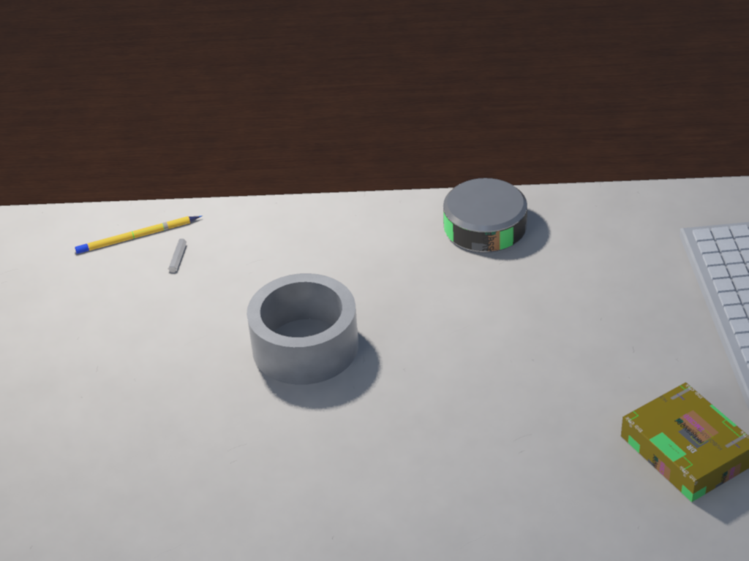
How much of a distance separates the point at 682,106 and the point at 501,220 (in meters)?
1.60

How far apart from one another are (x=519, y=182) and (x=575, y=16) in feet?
2.05

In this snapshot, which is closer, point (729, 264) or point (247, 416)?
point (247, 416)

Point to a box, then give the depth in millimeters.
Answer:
(687, 440), 1184 millimeters

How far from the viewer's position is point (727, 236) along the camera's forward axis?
54.90 inches

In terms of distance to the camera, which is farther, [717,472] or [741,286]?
[741,286]

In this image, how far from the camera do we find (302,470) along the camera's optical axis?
47.84 inches

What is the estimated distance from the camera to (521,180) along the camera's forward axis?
273.7 centimetres

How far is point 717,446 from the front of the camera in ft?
3.86

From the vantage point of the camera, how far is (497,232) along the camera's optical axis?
1.40 metres

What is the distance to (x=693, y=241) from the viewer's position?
1.40 metres

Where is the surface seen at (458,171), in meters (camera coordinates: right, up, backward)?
(0.164, 0.214, -2.767)

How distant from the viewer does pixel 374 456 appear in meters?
1.22

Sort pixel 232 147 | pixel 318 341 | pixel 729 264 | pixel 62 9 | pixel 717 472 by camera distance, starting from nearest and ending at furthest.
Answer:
pixel 717 472 → pixel 318 341 → pixel 729 264 → pixel 232 147 → pixel 62 9

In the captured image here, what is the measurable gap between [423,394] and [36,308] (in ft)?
1.31

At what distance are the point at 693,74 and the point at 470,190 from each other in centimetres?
167.8

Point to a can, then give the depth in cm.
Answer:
(485,215), 140.9 cm

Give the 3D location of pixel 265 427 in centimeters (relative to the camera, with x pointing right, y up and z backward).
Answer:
(-9.7, -13.1, -125.5)

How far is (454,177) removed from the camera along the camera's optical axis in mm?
2752
